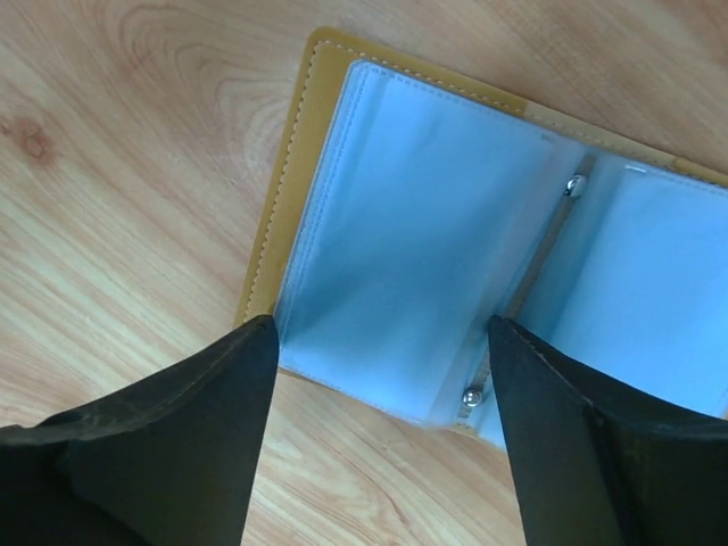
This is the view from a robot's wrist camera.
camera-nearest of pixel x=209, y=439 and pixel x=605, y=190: pixel x=209, y=439
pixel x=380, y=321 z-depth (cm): 15.0
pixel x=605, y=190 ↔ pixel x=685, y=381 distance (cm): 6.5
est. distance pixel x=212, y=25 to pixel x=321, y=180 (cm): 5.0
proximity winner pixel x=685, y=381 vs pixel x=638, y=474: pixel x=638, y=474
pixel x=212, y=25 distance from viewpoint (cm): 13.2
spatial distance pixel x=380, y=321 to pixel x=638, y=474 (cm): 9.6
